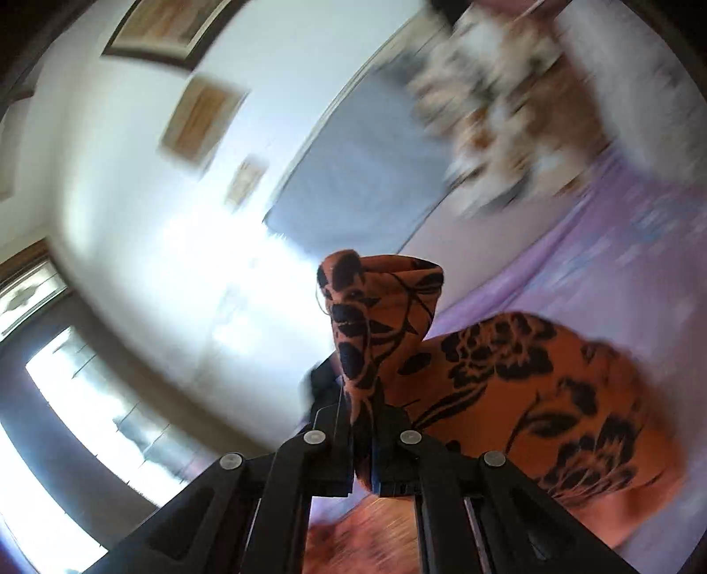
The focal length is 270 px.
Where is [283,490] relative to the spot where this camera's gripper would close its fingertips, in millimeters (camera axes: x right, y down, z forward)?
(-19, 6, -77)

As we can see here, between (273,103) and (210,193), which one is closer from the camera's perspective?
(273,103)

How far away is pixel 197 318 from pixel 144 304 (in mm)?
394

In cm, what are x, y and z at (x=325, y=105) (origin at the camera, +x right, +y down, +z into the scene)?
(-9.3, -58.9, 61.0)

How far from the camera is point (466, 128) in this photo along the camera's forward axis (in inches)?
16.40

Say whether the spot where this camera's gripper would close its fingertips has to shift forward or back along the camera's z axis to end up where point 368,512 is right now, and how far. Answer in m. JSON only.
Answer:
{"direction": "forward", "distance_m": 0.283}

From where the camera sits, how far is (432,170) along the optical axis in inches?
21.46

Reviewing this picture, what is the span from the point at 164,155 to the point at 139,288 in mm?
686

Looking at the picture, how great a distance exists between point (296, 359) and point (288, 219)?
0.58 metres

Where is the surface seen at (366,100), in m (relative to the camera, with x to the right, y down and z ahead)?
(0.021, -0.522, 0.520)

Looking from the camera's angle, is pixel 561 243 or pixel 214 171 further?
pixel 214 171

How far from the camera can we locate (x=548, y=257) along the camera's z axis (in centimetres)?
39.1

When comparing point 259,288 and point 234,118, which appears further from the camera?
point 259,288

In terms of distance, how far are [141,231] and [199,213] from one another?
0.39 m

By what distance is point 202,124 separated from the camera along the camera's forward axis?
656 millimetres

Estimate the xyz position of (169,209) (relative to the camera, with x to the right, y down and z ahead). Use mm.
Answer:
(-746, -401, 826)

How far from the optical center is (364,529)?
15.12 inches

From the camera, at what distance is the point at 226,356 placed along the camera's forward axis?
1.13m

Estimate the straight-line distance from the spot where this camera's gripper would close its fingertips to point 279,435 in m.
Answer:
1.43

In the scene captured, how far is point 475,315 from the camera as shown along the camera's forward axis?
1.559ft

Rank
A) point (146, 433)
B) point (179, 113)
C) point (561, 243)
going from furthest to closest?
point (146, 433) > point (179, 113) > point (561, 243)

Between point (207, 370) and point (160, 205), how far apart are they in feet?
2.72

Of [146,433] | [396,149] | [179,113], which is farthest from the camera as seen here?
[146,433]

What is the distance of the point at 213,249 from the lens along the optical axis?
885mm

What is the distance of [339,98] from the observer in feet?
1.93

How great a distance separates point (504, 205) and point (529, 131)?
165 millimetres

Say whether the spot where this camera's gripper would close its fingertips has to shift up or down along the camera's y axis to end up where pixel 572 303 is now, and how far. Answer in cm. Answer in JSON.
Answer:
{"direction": "up", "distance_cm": 4.8}
